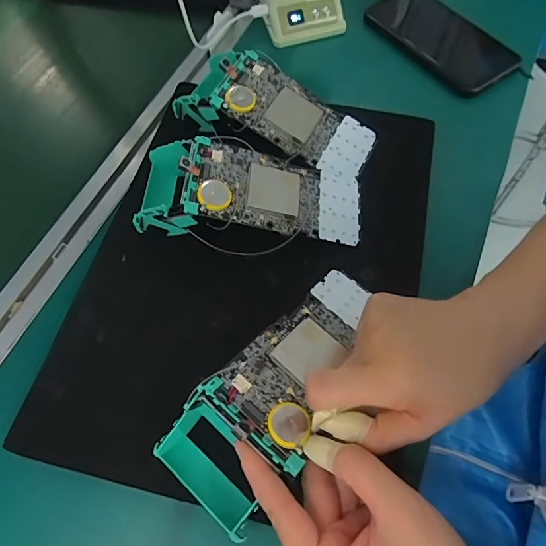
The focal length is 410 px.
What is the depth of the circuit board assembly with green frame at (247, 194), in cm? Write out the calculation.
Endpoints: (141, 208), (337, 212)
Physical size ≈ 15.1 cm
Apparent size = √((337 − 141)² + (212 − 208)²) = 196 px
Distance = focal length × physical size ÷ apparent size = 410 × 15.1 ÷ 196 = 31.6 cm
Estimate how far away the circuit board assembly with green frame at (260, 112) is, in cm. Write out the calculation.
Endpoints: (178, 98), (317, 166)
Physical size ≈ 13.4 cm
Apparent size = √((317 − 178)² + (166 − 98)²) = 155 px
Distance = focal length × physical size ÷ apparent size = 410 × 13.4 ÷ 155 = 35.4 cm
